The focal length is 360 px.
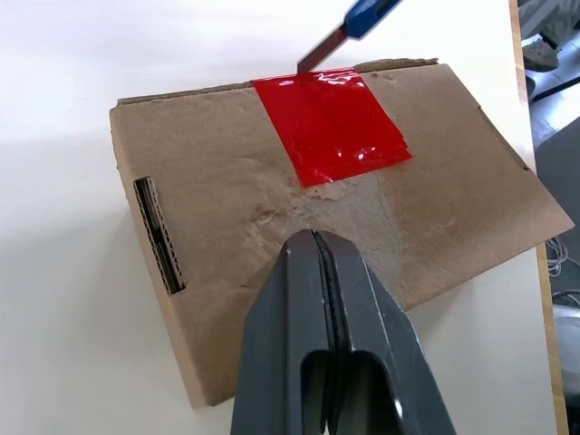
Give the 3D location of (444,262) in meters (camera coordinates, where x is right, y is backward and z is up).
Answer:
(0.049, -0.114, -0.014)

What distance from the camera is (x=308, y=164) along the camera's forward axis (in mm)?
117

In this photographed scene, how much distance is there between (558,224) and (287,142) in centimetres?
11.1

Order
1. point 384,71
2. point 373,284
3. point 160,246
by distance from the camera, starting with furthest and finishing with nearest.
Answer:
point 384,71 → point 160,246 → point 373,284

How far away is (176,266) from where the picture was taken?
95mm

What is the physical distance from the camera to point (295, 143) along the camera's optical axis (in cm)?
11.9

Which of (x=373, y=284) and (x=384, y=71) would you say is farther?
(x=384, y=71)

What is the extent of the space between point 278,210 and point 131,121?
0.171 ft

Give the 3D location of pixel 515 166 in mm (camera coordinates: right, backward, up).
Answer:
(90, -142, 21)

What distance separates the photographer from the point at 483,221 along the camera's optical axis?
5.04 inches

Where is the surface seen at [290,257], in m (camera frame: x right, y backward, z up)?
(0.000, -0.082, -0.009)

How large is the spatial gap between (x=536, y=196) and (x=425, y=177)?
0.053 meters

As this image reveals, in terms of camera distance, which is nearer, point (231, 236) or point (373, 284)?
point (373, 284)

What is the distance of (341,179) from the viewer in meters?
0.117

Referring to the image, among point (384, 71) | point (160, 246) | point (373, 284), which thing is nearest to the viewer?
point (373, 284)

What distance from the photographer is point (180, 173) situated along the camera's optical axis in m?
0.103

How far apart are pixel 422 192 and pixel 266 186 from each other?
0.055m

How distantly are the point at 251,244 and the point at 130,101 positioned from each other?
0.205 ft

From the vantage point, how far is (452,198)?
0.125 m

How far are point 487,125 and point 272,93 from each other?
0.092m

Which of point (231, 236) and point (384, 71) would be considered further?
point (384, 71)

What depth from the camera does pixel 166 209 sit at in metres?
0.098

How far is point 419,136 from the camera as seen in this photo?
0.136m
